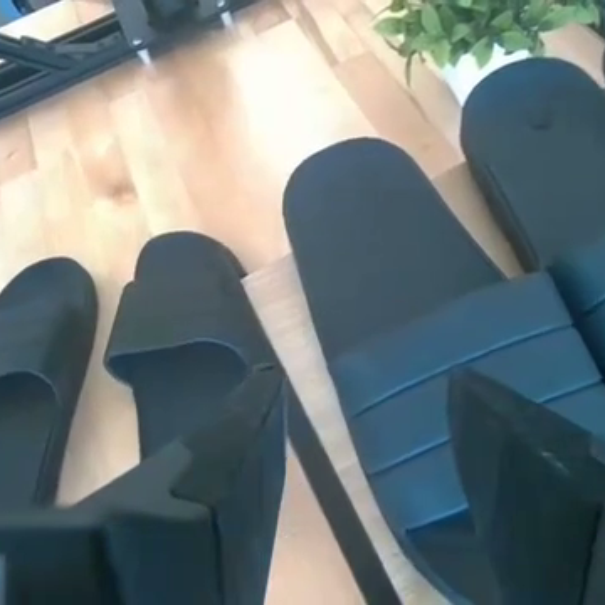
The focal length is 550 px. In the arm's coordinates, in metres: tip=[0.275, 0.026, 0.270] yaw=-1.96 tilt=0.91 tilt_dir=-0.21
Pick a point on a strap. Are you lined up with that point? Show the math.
Strap: at (15, 343)
Where the gripper would land if lowered vertically: (415, 487)
Gap right in the image: about -0.301 m
Gap up in the image: about 0.143 m
Image right, in the arm's axes = (cos(yaw), sin(yaw)) = (cos(-1.96), sin(-1.96)) = (-0.379, -0.925)
Image up, in the arm's axes = (-sin(yaw), cos(yaw)) = (0.925, -0.379)
Move = gap right * image right + gap up * image up = -0.301 * (-0.379, -0.925) + 0.143 * (0.925, -0.379) = (0.246, 0.224) m
New position = tip + move = (0.275, 0.026) + (0.246, 0.224) = (0.521, 0.250) m
Distance to move = sqrt(0.246^2 + 0.224^2) = 0.333 m
Lined up (within 0.02 m)? 0.333 >= 0.02, so no
